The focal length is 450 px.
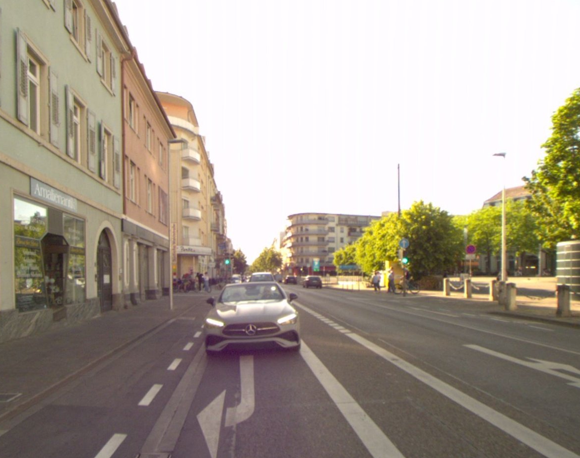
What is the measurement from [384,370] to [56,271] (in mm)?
12185

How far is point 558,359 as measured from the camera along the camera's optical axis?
26.1ft

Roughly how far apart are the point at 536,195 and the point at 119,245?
77.7 ft

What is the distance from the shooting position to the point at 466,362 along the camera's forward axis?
24.9 ft

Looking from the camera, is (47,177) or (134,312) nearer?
(47,177)

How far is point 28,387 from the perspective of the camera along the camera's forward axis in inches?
229

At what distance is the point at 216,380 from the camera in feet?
23.1

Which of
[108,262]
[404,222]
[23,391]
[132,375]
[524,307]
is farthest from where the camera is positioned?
[404,222]

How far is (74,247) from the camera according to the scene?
14002 mm

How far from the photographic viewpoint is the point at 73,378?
633 centimetres

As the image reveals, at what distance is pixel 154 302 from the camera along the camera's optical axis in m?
22.9

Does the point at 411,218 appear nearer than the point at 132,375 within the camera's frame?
No

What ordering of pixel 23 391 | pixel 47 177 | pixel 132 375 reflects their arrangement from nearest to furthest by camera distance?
1. pixel 23 391
2. pixel 132 375
3. pixel 47 177

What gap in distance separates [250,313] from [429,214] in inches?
1215

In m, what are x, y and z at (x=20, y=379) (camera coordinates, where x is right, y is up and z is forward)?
(-4.13, -2.27, 6.23)

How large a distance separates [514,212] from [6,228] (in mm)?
84528

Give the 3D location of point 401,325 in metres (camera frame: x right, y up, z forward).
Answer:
(2.91, -2.64, 12.31)

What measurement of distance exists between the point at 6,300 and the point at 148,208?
49.6 feet

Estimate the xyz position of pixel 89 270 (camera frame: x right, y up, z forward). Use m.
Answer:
(-6.75, -1.38, 14.30)

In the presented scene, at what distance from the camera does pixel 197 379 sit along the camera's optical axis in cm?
707

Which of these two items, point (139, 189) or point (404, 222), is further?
point (404, 222)

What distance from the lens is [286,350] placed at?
9049 millimetres

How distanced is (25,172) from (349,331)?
8726 millimetres
